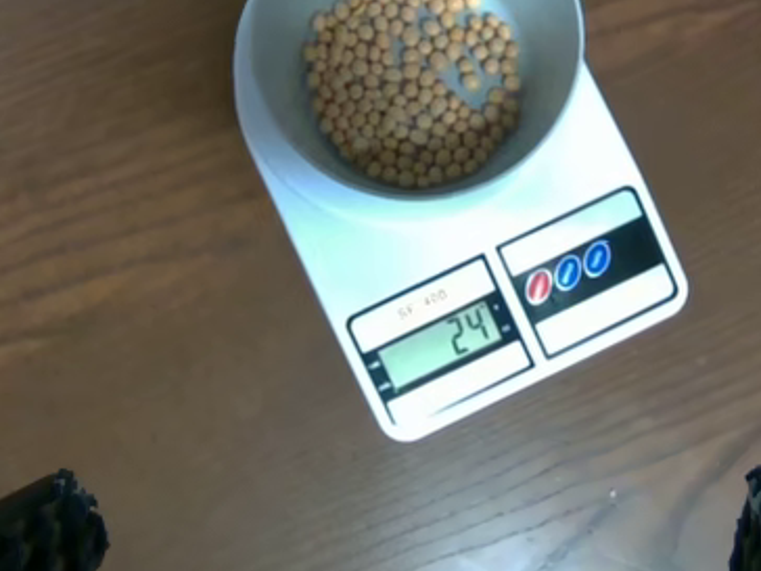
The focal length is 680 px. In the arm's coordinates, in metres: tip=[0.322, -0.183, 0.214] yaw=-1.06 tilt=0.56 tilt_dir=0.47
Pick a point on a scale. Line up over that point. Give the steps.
Scale: at (366, 252)
Where the gripper would land: (407, 409)
Error right in the picture ≈ -0.018 m
Error up in the picture ≈ 0.068 m
Picture right, in the arm's axes = (cos(yaw), sin(yaw)) = (cos(-1.06), sin(-1.06)) = (0.489, -0.872)
Picture up, in the arm's axes = (-sin(yaw), cos(yaw)) = (0.872, 0.489)
Move = error right × picture right + error up × picture up = -0.018 × (0.489, -0.872) + 0.068 × (0.872, 0.489) = (0.050, 0.049) m
New position = tip + move = (0.322, -0.183) + (0.050, 0.049) = (0.372, -0.134) m
Distance to move = √(0.050² + 0.049²) = 0.070 m
Lined up before the move (within 0.02 m)? 0.070 ≥ 0.02, so no
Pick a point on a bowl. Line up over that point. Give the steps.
Bowl: at (272, 34)
Where the gripper would land: (407, 409)
Error right in the picture ≈ -0.053 m
Error up in the picture ≈ 0.143 m
Picture right, in the arm's axes = (cos(yaw), sin(yaw)) = (cos(-1.06), sin(-1.06)) = (0.489, -0.872)
Picture up, in the arm's axes = (-sin(yaw), cos(yaw)) = (0.872, 0.489)
Move = error right × picture right + error up × picture up = -0.053 × (0.489, -0.872) + 0.143 × (0.872, 0.489) = (0.099, 0.116) m
New position = tip + move = (0.322, -0.183) + (0.099, 0.116) = (0.421, -0.067) m
Distance to move = √(0.099² + 0.116²) = 0.153 m
Lined up before the move (within 0.02 m)? 0.153 ≥ 0.02, so no
